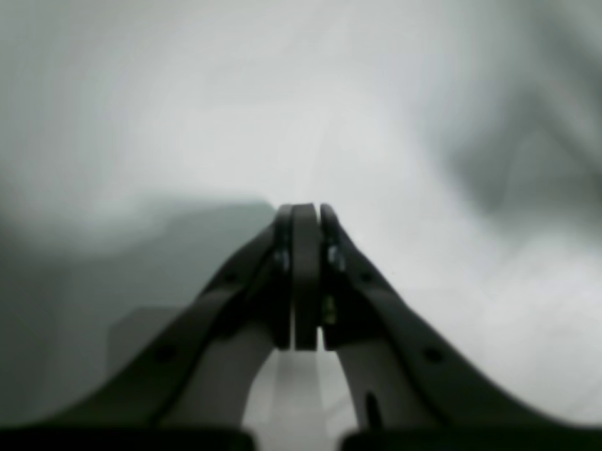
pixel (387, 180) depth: 13.6 cm
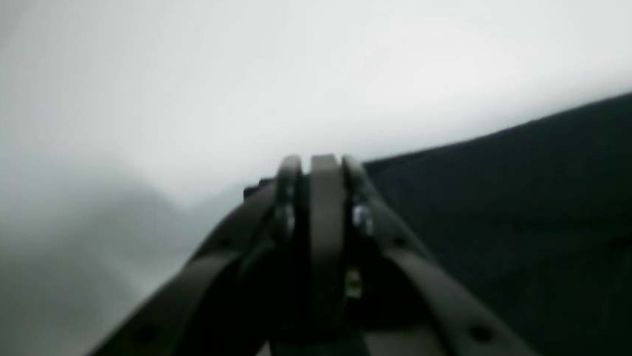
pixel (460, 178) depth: 18.5 cm
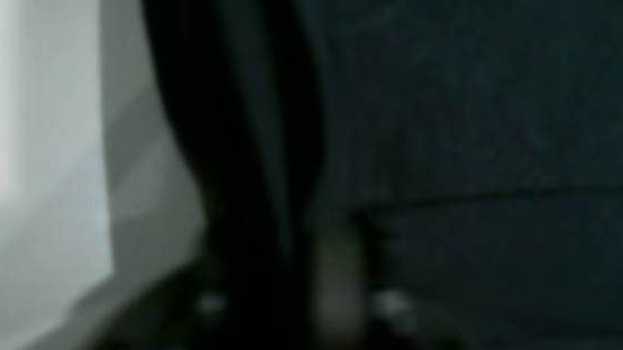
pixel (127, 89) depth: 11.8 cm
